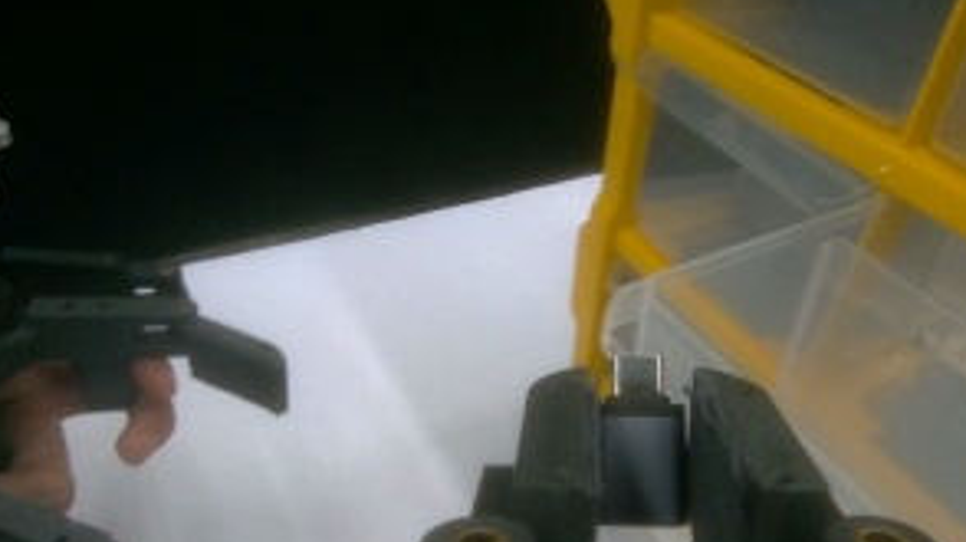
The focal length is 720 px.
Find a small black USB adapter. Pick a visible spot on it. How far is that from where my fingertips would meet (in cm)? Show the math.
Where the fingertips would meet: at (633, 419), depth ~ 11.2 cm
Small black USB adapter: at (642, 454), depth ~ 9.1 cm
Ahead = object depth - fingertip depth = 9.1 - 11.2 = -2.1 cm
Right of the fingertips ~ -0.1 cm
Down from the fingertips ~ 0.3 cm
Straight-line distance = sqrt(ahead**2 + right**2 + down**2) = sqrt((-2.1)**2 + (-0.1)**2 + 0.3**2) = 2.1 cm
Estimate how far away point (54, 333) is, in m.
0.232
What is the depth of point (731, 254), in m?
0.184
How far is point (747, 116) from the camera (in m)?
0.244
